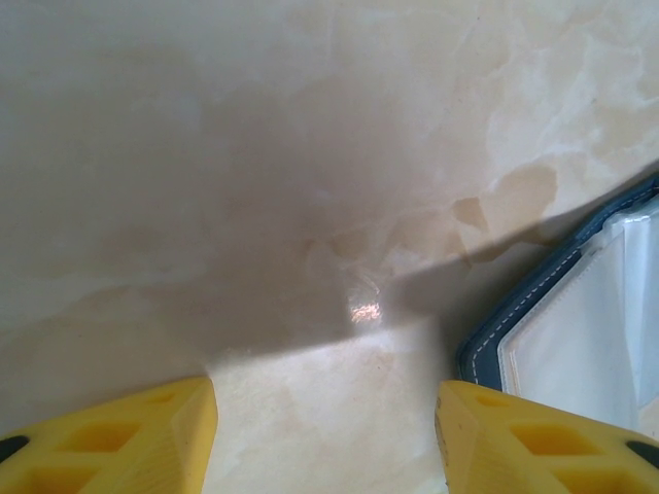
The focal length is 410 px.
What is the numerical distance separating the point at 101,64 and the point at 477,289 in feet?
0.35

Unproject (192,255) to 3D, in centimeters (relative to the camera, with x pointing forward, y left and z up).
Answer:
(8.2, 2.7, -0.1)

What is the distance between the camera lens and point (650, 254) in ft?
0.45

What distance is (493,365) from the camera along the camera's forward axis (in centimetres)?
10.3

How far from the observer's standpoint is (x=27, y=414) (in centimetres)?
7.8

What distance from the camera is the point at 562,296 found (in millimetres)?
112

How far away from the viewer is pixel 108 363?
8.2 cm

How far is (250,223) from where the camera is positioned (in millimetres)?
85

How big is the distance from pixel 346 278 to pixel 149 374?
0.161 feet

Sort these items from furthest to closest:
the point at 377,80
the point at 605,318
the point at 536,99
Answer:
the point at 605,318 → the point at 536,99 → the point at 377,80

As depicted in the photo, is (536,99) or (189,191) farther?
(536,99)

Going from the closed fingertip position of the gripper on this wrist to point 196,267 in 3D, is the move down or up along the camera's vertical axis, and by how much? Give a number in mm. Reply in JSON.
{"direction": "up", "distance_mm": 31}

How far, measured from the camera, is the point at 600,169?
128mm

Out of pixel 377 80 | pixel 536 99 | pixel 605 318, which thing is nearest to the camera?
pixel 377 80

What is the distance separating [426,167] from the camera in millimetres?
100

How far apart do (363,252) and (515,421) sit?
0.157 feet

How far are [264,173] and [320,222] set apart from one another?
0.02 meters

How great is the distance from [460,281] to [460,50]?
60 mm

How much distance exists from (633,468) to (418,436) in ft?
0.26

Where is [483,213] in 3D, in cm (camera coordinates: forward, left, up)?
(11.2, -4.5, 1.0)

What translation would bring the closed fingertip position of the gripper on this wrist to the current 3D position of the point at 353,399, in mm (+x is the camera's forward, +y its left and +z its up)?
(19, -8, -7)

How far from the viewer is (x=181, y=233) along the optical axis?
0.08 meters

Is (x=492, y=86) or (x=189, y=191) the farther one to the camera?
(x=492, y=86)

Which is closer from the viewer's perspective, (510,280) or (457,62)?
(457,62)

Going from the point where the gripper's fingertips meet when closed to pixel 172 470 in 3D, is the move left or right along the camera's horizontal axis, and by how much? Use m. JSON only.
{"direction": "left", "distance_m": 0.027}

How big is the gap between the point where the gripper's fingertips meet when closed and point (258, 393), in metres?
0.02

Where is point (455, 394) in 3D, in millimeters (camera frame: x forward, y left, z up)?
(81, -27, -29)
